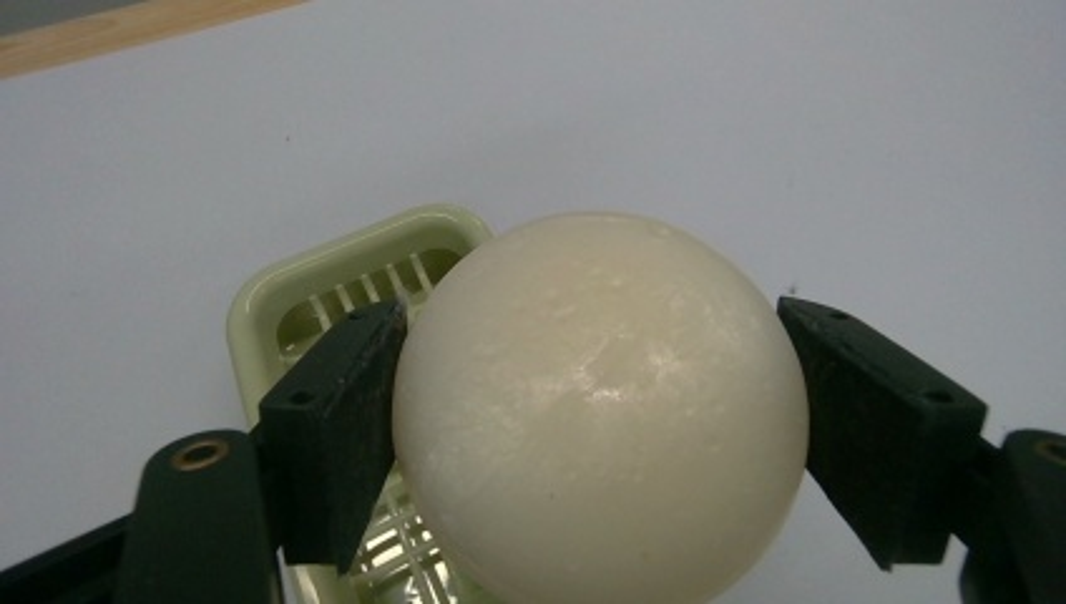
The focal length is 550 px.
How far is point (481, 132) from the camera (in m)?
0.24
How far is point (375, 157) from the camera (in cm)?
23.0
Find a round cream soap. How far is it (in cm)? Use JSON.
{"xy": [602, 401], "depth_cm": 7.3}
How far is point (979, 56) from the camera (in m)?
0.26
